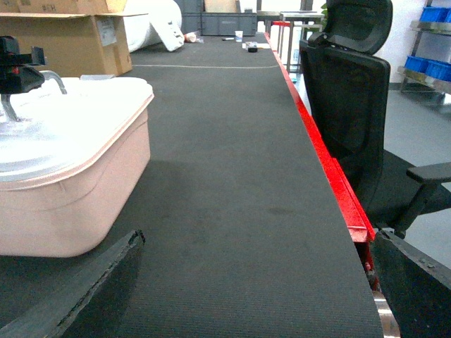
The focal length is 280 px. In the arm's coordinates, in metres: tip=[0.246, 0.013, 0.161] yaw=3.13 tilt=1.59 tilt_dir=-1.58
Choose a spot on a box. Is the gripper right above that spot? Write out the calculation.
Box: at (77, 190)
Where the gripper would land: below the image
Error right in the image ≈ -0.176 m
Error up in the image ≈ 0.177 m
Image right, in the arm's axes = (cos(yaw), sin(yaw)) = (cos(3.13), sin(3.13)) = (-1.000, 0.012)
Image up, in the arm's axes = (-sin(yaw), cos(yaw)) = (-0.012, -1.000)
Move = error right × image right + error up × image up = -0.176 × (-1.000, 0.012) + 0.177 × (-0.012, -1.000) = (0.174, -0.179) m
New position = tip + move = (0.246, 0.013) + (0.174, -0.179) = (0.420, -0.166) m
Length of the move = √(0.174² + (-0.179)²) = 0.250 m
Lined up (within 0.02 m)? 0.250 ≥ 0.02, so no
